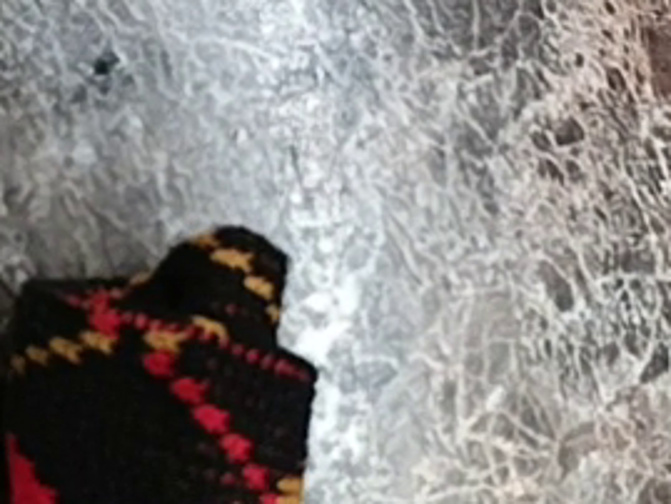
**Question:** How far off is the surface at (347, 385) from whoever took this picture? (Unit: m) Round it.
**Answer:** I'd say 0.11 m.

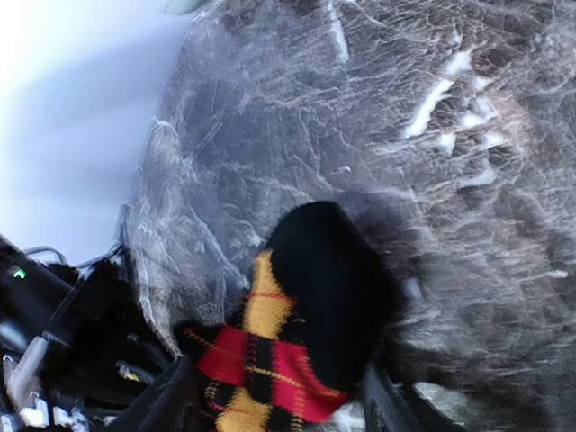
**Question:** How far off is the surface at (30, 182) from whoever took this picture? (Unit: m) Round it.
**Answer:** I'd say 0.43 m.

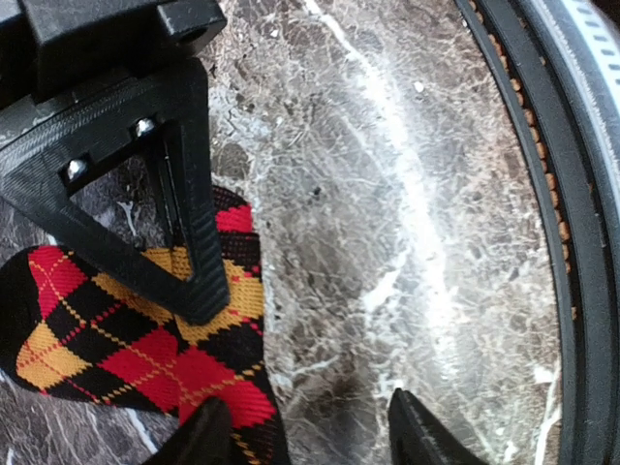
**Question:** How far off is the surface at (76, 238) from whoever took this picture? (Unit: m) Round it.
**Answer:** I'd say 0.07 m.

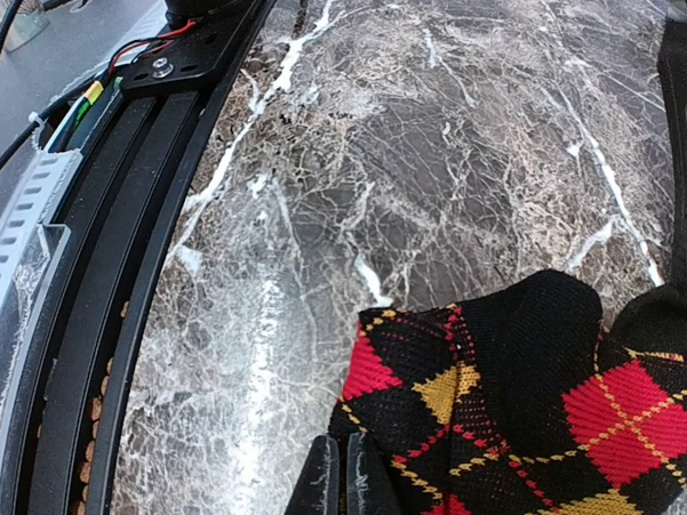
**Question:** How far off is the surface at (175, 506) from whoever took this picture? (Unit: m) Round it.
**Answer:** I'd say 0.10 m.

